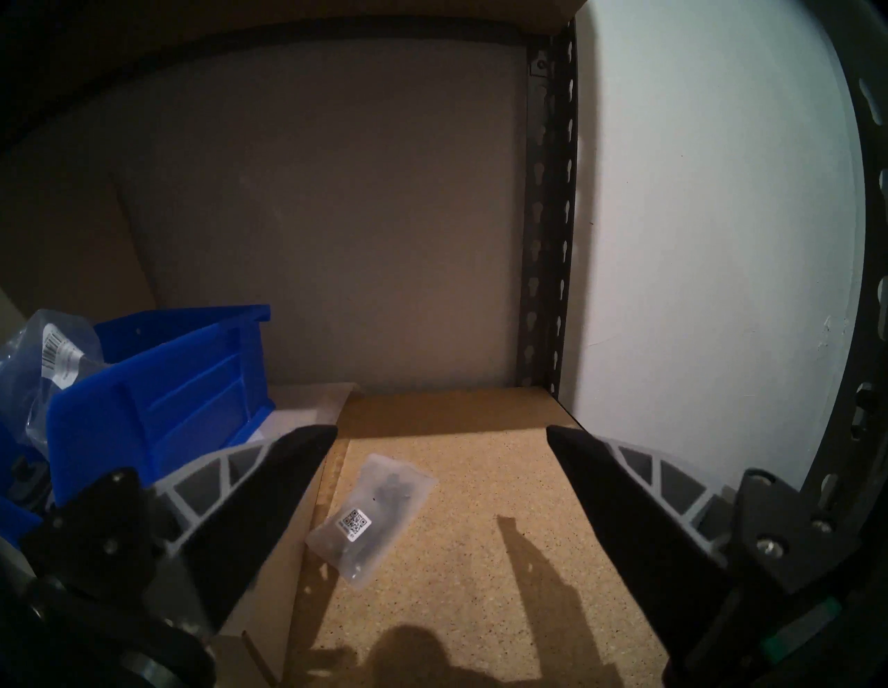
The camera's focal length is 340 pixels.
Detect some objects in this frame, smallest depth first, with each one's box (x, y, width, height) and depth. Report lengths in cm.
1. blue plastic bin: [0, 305, 274, 240]; 14.0 cm
2. cardboard box: [284, 388, 383, 298]; 16.2 cm
3. clear plastic bag: [306, 454, 131, 135]; 20.8 cm

